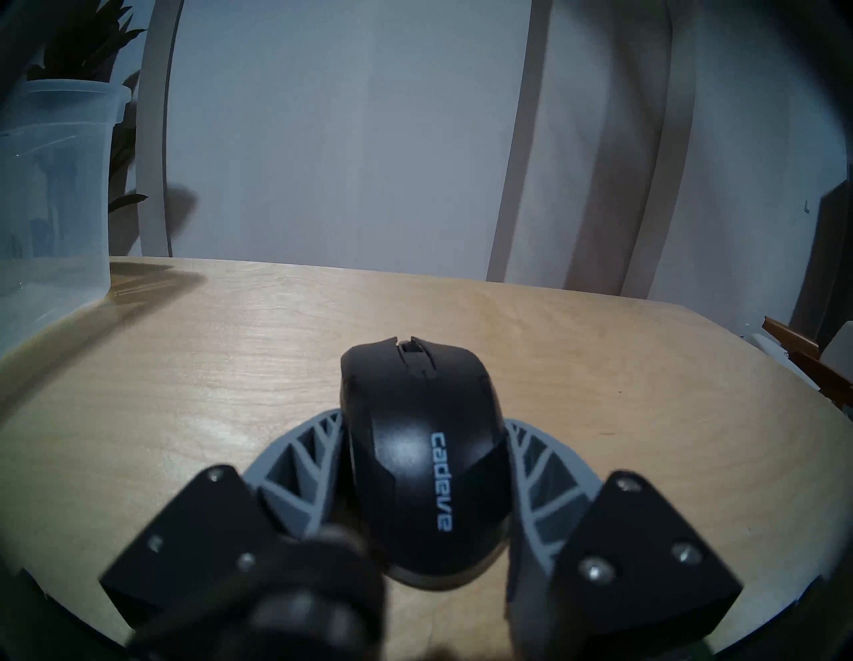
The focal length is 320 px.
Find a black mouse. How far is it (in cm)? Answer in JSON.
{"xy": [419, 402], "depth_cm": 10.1}
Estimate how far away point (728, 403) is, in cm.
19.1
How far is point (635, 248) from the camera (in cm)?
148.9
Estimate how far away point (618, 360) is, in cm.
23.4
